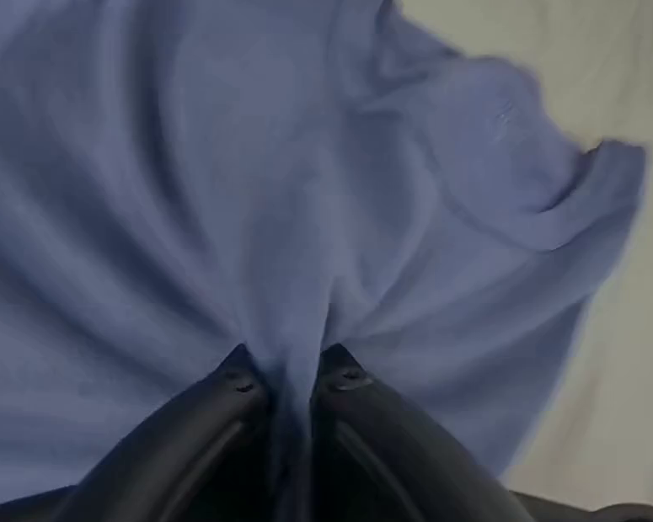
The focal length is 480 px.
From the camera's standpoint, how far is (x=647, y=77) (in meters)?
0.342

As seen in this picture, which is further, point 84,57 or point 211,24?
point 211,24

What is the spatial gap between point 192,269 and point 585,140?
255mm

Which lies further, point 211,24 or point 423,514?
point 211,24

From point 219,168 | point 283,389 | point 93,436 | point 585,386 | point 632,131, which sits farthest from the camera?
point 632,131

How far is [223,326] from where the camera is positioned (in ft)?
0.475

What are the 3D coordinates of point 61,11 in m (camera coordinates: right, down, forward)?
(-0.108, -0.096, 0.155)

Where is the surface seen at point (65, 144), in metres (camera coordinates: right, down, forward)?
(-0.090, -0.037, 0.145)

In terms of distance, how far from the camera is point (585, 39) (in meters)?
0.314

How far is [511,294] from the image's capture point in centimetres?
19.1

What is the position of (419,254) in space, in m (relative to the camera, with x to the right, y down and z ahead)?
(0.034, -0.002, 0.175)

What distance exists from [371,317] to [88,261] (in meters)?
0.093

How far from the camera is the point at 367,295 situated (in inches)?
6.26

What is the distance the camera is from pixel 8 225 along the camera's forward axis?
0.439 ft

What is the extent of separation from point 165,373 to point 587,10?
41.4cm

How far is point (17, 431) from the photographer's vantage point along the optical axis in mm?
125

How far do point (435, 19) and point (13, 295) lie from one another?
25.4 centimetres

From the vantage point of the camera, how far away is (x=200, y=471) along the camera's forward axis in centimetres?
7.3

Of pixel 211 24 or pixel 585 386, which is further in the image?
pixel 585 386

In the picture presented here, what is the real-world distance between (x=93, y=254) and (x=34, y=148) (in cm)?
4.5

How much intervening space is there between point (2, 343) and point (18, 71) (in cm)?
10.0

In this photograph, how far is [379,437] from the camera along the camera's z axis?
0.263ft

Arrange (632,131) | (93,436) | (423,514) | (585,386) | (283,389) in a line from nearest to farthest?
(423,514)
(283,389)
(93,436)
(585,386)
(632,131)
